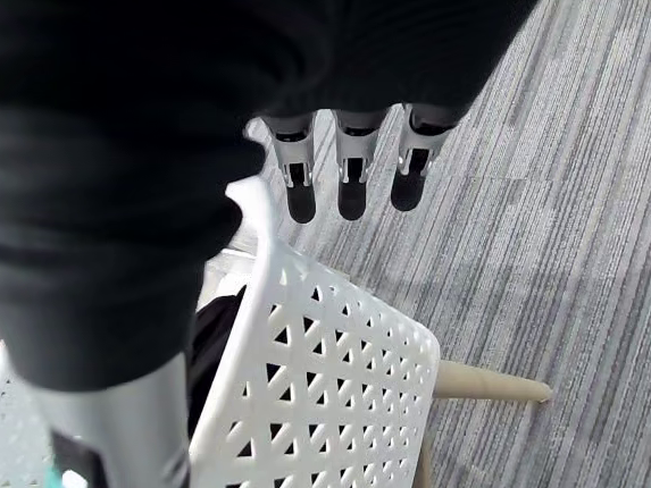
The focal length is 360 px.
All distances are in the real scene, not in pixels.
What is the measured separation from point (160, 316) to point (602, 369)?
51.4 cm

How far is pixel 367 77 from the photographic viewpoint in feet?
0.255

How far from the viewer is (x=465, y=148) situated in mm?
628

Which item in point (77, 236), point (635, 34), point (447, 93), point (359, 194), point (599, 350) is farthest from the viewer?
point (635, 34)

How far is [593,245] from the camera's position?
1.543 feet

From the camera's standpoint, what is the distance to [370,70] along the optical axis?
0.076 meters

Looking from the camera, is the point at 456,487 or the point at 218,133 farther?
the point at 456,487

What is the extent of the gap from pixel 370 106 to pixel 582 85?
2.069 ft

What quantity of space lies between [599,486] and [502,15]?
0.503 metres

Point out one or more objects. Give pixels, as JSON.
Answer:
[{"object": "chair leg", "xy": [490, 387]}]

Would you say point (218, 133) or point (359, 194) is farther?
point (359, 194)

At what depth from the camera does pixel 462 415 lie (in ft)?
1.561

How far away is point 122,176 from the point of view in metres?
0.045

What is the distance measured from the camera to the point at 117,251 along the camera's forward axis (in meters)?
0.047

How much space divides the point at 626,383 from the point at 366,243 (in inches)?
15.72

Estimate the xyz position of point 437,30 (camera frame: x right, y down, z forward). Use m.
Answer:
(0.020, -0.039, 0.067)

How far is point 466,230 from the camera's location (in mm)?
571

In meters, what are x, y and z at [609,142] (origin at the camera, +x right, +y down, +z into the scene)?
(0.382, -0.137, 0.507)
